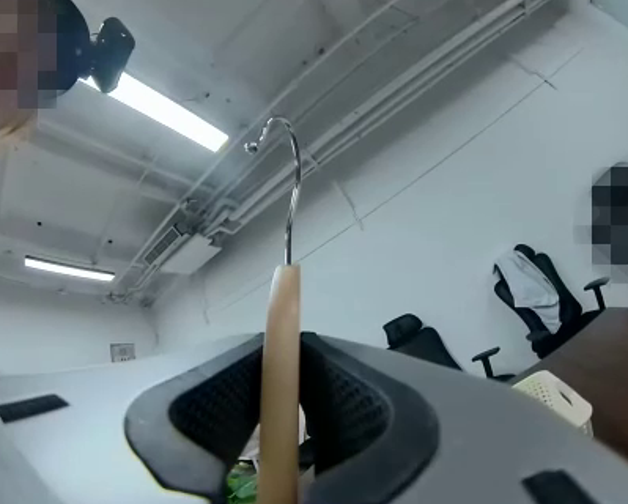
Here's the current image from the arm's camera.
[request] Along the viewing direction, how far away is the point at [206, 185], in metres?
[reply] approx. 2.901 m
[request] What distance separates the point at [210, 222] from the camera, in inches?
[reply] approx. 108.6 in
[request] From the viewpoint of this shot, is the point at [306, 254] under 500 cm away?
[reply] yep
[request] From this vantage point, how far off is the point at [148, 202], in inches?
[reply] approx. 104.1 in
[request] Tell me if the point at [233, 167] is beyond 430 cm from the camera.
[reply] nope
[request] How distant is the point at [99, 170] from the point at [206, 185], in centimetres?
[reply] approx. 134.7 cm
